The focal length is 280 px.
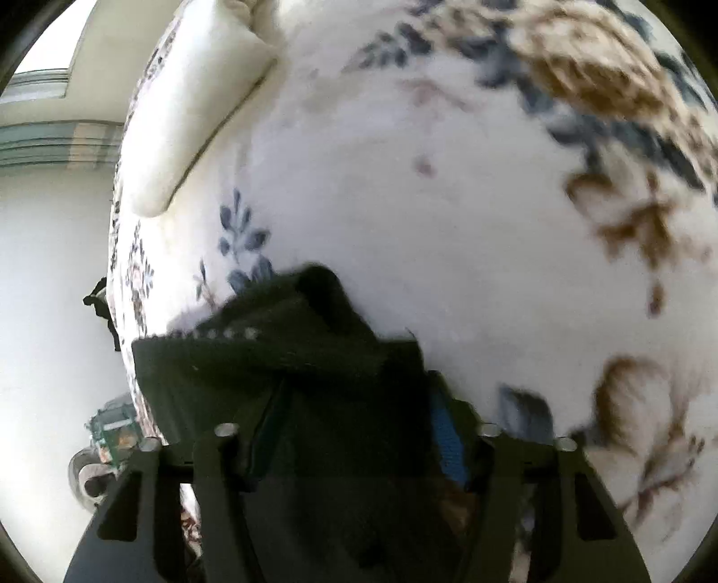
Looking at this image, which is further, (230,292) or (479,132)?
(230,292)

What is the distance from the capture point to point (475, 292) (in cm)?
11.3

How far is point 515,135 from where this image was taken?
93 mm

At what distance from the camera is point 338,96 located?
0.439 ft

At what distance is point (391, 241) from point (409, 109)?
0.239ft

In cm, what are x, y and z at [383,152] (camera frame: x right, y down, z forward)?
(1.3, -7.7, 12.6)

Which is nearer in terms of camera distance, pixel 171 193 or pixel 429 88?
pixel 429 88

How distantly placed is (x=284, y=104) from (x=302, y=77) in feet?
0.08

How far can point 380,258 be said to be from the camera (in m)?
0.13

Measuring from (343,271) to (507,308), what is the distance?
0.08 m

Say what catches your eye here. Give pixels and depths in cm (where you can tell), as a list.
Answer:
- white pillow (189, 112)
- black knit garment (278, 359): 11.8 cm

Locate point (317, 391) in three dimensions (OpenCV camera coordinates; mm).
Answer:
(-18, 41, 123)

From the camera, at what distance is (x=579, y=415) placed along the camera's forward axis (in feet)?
0.29

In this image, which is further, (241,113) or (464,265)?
(241,113)

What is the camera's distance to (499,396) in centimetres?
11.0

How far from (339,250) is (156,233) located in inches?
12.12

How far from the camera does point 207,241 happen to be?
8.41 inches

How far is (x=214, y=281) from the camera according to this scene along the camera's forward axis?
0.692 feet
